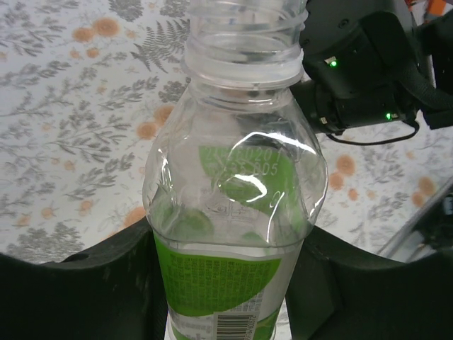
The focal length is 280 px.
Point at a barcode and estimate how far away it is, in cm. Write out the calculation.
Position in the image: (233, 326)
Edges: (215, 326), (255, 326)
Size in pixels = 255 − 215 = 40 px
Physical size ≈ 1.4 cm
Depth = focal length × physical size ÷ size in pixels = 280 × 1.4 ÷ 40 = 9.8 cm
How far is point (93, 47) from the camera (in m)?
0.454
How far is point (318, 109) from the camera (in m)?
0.263
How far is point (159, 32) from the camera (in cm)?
49.5
